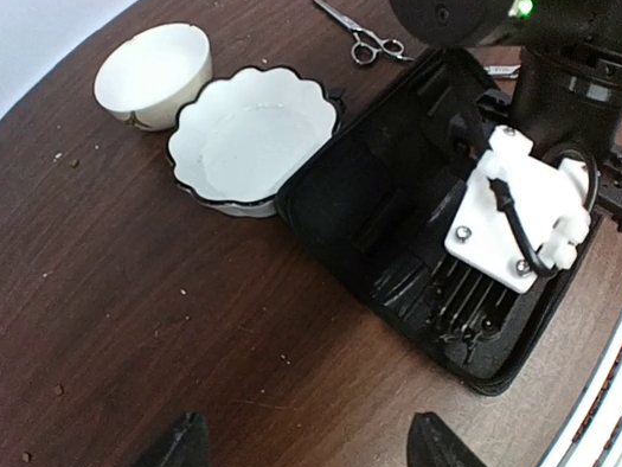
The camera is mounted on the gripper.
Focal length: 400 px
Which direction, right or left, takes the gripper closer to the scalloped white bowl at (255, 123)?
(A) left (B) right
(A)
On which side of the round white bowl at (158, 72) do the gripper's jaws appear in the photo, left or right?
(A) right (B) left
(A)
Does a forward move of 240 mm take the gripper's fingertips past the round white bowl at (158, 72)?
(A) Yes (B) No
(B)
